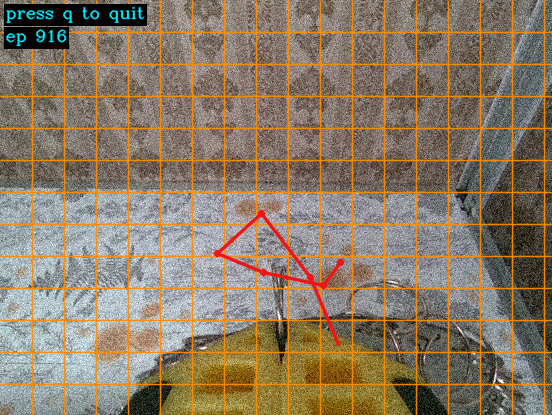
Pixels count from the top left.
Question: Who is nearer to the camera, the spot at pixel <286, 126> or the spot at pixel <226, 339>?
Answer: spot at pixel <226, 339>

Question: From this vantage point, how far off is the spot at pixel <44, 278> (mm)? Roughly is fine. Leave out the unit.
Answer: 491

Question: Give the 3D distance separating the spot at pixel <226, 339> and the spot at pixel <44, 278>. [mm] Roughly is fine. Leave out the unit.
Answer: 520

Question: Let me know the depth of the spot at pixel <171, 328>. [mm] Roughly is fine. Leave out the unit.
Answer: 435

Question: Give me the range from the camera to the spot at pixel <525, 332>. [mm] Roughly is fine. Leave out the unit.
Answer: 421

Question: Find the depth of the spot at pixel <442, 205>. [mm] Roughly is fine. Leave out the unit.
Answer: 569

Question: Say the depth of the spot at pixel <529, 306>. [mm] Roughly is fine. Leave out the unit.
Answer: 482

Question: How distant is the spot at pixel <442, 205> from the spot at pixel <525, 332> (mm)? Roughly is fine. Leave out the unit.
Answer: 214

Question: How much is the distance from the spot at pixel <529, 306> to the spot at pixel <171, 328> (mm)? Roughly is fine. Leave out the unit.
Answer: 477

